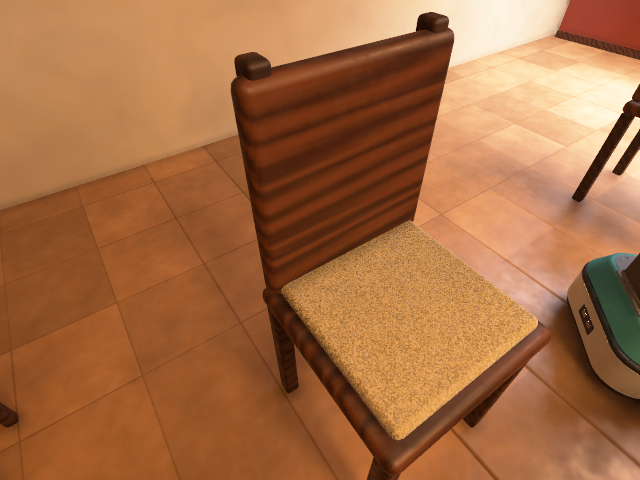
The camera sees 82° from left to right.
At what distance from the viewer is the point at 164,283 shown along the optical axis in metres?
1.519

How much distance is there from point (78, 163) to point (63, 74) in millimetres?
446

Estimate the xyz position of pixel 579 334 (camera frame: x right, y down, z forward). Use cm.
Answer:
(90.2, 32.8, 128.7)

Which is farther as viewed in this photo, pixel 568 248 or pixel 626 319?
pixel 568 248

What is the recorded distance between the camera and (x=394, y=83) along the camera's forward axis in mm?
650

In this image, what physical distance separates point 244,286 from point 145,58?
1270mm

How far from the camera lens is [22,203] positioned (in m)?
1.900

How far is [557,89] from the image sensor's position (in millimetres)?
2828

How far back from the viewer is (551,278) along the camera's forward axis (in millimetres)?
1519

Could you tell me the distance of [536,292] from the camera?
146.9 cm

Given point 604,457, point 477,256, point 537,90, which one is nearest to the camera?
point 604,457

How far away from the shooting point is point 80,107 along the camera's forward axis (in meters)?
1.802

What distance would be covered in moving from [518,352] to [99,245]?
1.694 m

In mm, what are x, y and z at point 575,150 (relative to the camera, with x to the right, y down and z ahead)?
(1525, -534, 2211)

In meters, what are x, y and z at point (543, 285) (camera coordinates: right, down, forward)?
(0.901, 0.184, 1.494)

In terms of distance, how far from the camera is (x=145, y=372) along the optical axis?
1.248m

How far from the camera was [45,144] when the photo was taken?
1809mm

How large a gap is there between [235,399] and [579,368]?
1145mm

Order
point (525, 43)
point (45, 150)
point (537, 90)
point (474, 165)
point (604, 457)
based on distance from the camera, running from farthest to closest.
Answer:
point (525, 43) > point (537, 90) > point (474, 165) > point (45, 150) > point (604, 457)

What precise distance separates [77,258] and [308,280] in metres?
1.308

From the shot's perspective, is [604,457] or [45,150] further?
[45,150]

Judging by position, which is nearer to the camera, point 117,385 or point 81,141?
point 117,385

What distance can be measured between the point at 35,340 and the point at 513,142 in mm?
2598
